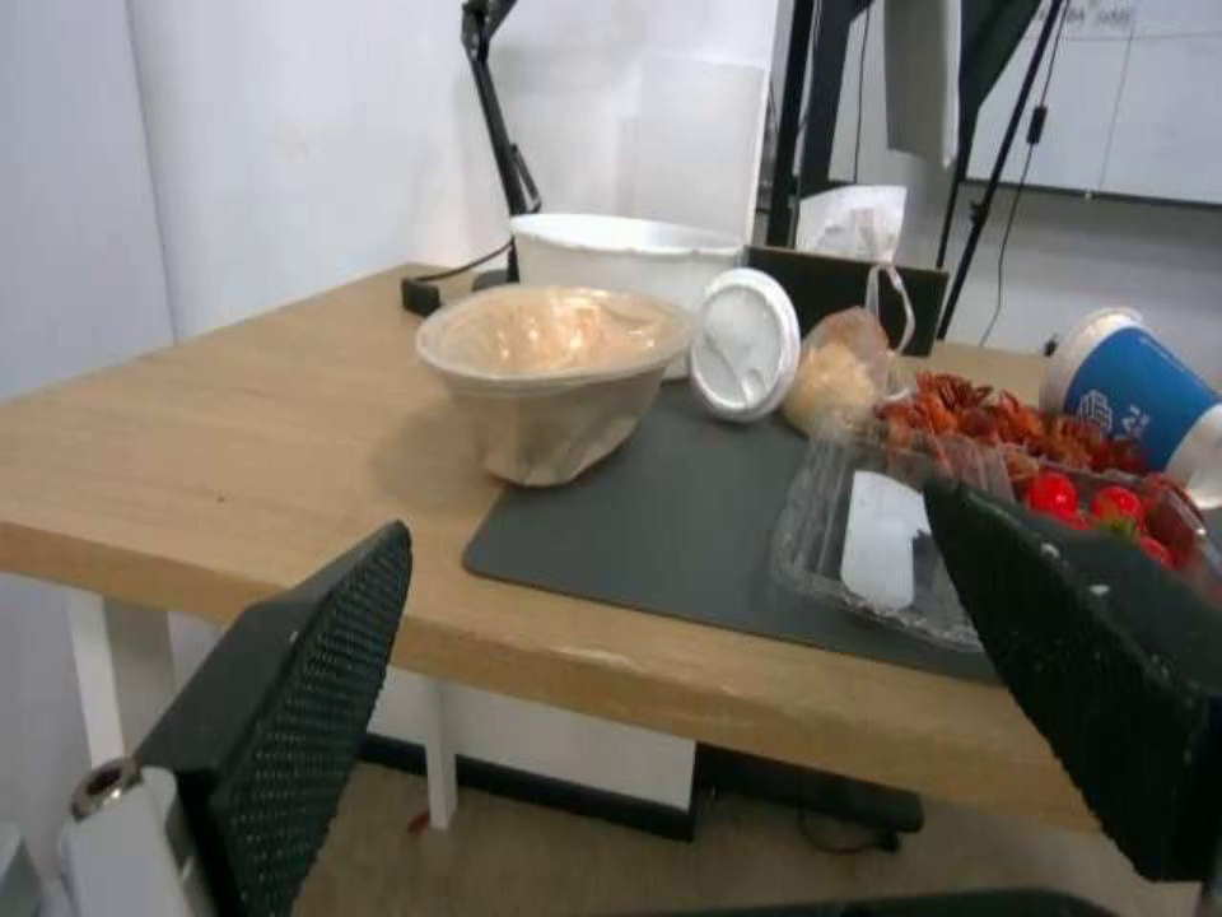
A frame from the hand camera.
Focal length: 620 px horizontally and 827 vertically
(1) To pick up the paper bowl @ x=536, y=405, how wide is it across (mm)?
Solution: 115 mm
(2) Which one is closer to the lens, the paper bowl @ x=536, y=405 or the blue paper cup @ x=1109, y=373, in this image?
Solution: the paper bowl
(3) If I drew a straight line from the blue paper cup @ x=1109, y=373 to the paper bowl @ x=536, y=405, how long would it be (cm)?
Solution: 42.2 cm
